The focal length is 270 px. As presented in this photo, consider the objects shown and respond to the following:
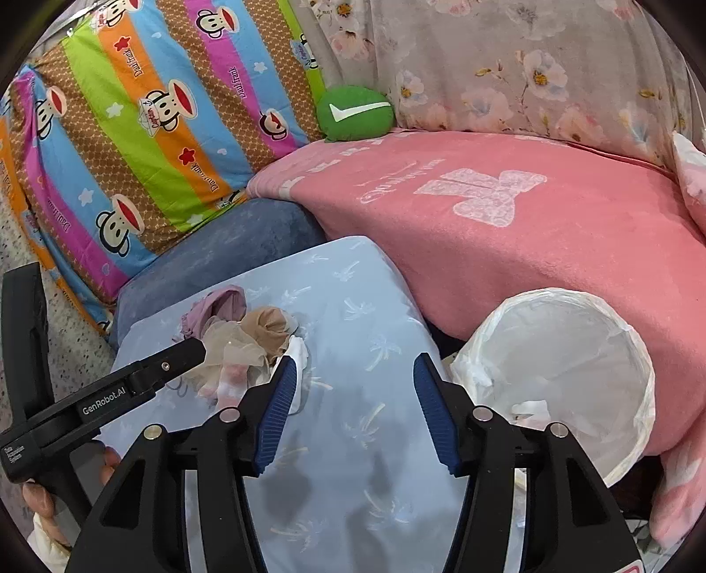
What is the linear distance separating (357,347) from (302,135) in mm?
1108

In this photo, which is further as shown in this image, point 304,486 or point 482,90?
point 482,90

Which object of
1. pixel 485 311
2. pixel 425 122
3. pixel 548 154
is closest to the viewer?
pixel 485 311

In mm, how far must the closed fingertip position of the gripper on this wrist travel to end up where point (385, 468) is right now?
146

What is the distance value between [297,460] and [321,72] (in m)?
1.424

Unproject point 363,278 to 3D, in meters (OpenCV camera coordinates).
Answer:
(0.013, -0.028, 0.424)

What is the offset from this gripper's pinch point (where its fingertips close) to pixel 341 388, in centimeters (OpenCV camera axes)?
(-1.6, 6.5, 16.0)

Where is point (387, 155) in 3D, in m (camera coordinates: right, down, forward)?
(0.101, -0.438, 0.767)

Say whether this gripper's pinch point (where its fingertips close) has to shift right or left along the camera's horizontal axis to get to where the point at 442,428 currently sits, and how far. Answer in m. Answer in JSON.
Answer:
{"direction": "right", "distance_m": 0.029}

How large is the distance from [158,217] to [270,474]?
3.178ft

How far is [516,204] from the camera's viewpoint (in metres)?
0.397

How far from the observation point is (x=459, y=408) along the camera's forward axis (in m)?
0.084

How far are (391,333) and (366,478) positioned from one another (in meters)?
0.176

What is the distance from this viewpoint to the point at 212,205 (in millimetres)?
947

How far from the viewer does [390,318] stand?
350 millimetres

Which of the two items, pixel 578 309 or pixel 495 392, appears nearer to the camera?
pixel 578 309

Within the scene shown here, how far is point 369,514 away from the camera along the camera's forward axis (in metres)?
0.181

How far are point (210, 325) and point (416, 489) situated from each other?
310mm

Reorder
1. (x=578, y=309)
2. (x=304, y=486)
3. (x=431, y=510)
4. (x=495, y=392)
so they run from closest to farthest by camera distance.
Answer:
(x=431, y=510) → (x=304, y=486) → (x=578, y=309) → (x=495, y=392)

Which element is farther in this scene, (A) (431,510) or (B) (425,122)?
(B) (425,122)

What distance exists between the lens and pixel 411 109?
947 millimetres

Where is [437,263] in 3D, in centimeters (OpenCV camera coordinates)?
(14.1, -5.7, 45.3)

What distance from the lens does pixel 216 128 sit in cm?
78.7

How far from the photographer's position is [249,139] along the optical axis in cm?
90.5

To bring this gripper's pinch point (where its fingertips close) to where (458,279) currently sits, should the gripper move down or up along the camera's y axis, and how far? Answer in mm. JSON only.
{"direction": "up", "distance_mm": 65}

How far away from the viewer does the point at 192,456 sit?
0.063m

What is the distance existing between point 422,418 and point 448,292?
275mm
